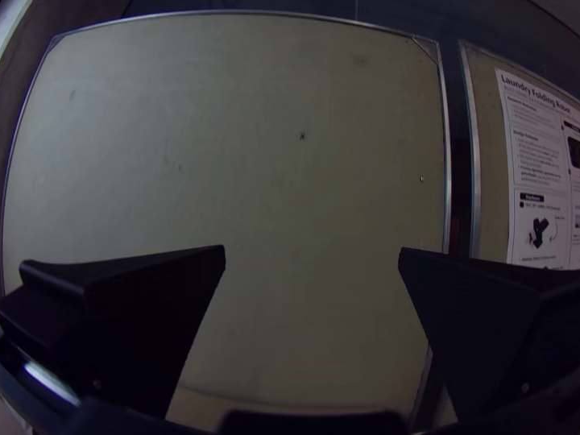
Is the spot at pixel (473,272) further away from the camera than the spot at pixel (155,35)?
A: No B: Yes
-> A
What is the Euclidean distance between the spot at pixel (415,238) and the spot at pixel (473,272)?
A: 604 mm B: 2097 mm C: 3906 mm D: 1126 mm
-> A
Is the spot at pixel (200,241) at less than 1400 mm from the camera?
A: Yes B: No
-> A
the depth at the spot at pixel (426,345)?
A: 1414 mm B: 915 mm C: 592 mm
-> C
